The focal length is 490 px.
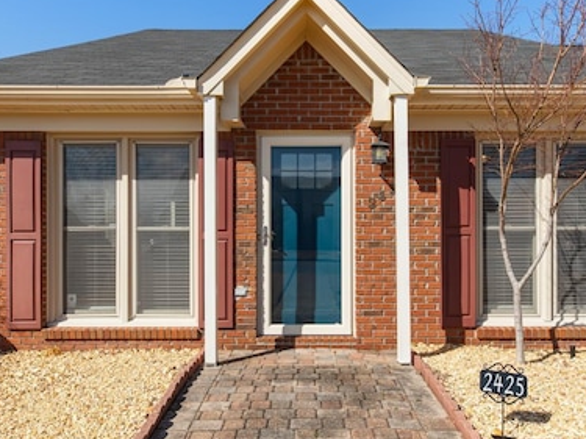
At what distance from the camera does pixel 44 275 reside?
567 centimetres

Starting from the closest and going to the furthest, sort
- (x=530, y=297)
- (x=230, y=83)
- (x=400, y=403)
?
1. (x=400, y=403)
2. (x=230, y=83)
3. (x=530, y=297)

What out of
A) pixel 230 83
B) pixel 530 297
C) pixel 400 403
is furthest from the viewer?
pixel 530 297

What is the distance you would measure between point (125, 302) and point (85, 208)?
46.9 inches

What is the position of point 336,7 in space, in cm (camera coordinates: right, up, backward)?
(43, 206, -461)

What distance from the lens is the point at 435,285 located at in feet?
18.1

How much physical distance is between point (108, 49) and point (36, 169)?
102 inches

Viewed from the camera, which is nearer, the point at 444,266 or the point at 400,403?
the point at 400,403

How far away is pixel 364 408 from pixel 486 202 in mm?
2860

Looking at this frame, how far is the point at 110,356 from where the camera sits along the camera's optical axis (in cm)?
544

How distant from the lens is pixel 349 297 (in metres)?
5.66

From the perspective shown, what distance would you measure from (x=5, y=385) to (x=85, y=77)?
327cm

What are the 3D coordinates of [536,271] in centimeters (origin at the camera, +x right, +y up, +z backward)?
(286, -59, -575)

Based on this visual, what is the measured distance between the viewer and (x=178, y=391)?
4.41 m

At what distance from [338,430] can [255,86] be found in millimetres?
3544

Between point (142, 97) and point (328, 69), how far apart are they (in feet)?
6.72

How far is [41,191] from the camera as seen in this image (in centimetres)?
555

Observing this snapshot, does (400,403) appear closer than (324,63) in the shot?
Yes

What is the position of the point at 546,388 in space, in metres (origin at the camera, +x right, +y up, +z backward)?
(2.24, -1.48, -4.40)

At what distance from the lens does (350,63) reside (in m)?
5.20

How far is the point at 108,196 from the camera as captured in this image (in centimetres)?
577

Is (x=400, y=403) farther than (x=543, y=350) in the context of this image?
No

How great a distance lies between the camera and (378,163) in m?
5.36
